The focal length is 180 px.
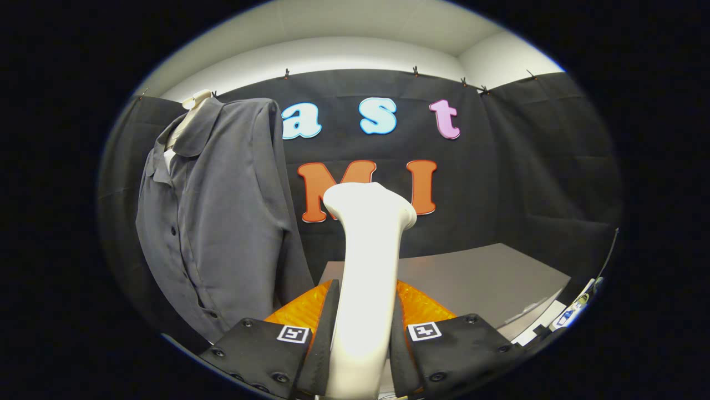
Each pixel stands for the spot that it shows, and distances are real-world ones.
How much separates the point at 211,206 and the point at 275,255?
5.30 inches

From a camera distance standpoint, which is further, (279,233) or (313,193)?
(313,193)

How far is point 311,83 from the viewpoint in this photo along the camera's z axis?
0.859 meters

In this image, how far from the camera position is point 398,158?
3.020 ft

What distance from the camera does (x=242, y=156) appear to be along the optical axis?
0.727ft

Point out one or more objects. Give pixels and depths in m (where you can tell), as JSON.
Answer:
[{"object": "pale mannequin form", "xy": [191, 114]}, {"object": "grey shirt", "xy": [216, 222], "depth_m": 0.209}, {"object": "garment steamer", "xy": [367, 261], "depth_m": 0.114}]

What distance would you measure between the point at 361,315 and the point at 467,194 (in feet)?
3.551

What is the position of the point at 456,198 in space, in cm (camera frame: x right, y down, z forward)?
(55.9, -6.2, 95.2)

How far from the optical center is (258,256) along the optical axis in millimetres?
219

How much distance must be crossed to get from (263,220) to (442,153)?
3.242 ft

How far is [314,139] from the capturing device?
0.898 meters

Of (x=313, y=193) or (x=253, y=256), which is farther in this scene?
(x=313, y=193)

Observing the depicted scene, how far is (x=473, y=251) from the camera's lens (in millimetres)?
437

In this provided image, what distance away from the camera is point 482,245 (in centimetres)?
98.6

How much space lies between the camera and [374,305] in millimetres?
91

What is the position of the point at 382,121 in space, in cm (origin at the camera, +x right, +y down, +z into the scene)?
(12.1, -54.0, 89.1)

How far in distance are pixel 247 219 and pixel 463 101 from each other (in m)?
1.351

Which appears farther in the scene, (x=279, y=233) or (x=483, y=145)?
(x=483, y=145)
